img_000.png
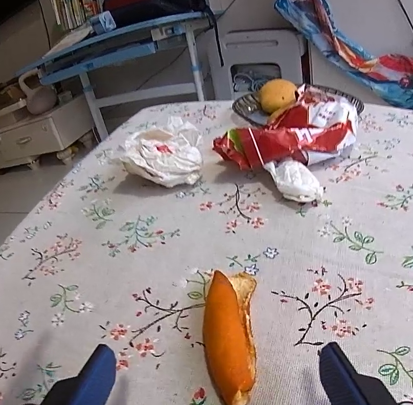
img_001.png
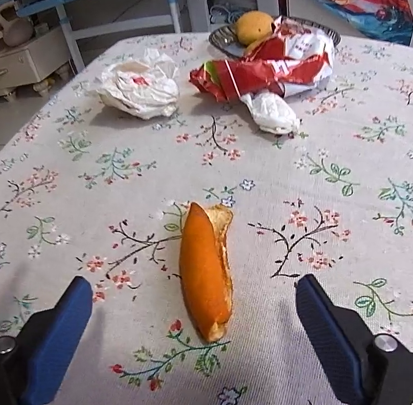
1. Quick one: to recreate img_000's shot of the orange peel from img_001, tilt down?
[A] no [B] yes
A
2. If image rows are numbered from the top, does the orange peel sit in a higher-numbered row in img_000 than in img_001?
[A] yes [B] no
A
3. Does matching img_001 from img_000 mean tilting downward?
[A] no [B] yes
B
